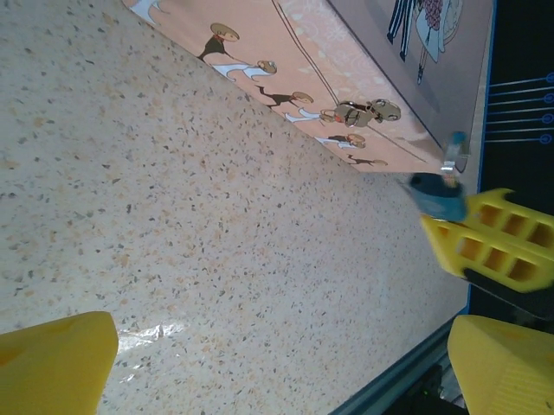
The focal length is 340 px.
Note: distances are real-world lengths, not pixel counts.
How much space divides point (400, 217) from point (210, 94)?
0.274 m

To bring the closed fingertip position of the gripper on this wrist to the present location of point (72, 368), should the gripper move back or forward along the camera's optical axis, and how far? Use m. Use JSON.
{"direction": "back", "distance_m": 0.017}

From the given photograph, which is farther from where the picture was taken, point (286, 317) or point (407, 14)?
point (286, 317)

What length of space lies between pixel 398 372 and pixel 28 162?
43.9 cm

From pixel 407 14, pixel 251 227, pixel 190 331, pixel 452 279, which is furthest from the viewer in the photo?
pixel 452 279

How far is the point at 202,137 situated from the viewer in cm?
18.4

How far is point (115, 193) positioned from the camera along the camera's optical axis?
153 mm

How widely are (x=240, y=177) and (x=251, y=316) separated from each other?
0.092 m

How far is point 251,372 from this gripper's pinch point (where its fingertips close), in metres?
0.155

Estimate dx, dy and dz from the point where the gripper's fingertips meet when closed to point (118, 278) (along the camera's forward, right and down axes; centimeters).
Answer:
(6.4, -7.6, -0.1)

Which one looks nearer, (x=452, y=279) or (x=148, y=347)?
(x=148, y=347)

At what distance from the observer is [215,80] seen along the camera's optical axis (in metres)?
0.187

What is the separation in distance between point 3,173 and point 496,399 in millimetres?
167

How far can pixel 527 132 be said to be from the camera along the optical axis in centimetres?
62.7

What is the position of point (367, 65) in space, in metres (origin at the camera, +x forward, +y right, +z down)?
(0.145, 0.039, -0.061)

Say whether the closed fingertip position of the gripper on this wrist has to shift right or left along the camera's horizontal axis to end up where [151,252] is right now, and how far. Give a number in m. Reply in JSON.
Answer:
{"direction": "left", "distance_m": 0.064}

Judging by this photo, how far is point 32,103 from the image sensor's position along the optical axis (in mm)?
128

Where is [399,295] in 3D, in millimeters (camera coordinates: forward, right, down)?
(398, 145, 105)

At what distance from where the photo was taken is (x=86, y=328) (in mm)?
81

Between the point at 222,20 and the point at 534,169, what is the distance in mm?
693

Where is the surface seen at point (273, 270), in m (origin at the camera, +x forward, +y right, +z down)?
(0.234, -0.003, 0.044)

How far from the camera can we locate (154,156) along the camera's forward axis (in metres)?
0.165

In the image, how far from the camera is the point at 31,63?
0.416 feet

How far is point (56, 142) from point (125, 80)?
0.041m

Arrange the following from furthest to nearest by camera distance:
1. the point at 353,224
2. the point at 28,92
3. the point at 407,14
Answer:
the point at 353,224
the point at 407,14
the point at 28,92

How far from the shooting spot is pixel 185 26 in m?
0.151

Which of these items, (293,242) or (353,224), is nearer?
(293,242)
